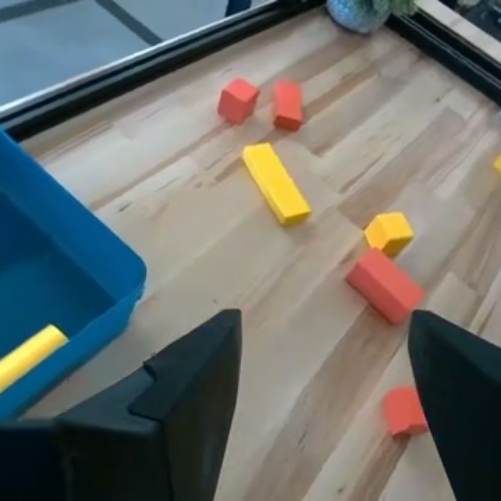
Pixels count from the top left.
Q1. Relative to where the small yellow block at (281, 194) is in the frame, is the red-orange block at (377, 279) up or down?
A1. down

Q2. Relative to the red-orange block at (377, 279), is the small yellow block at (281, 194) on the left or the right in the image?
A2. left

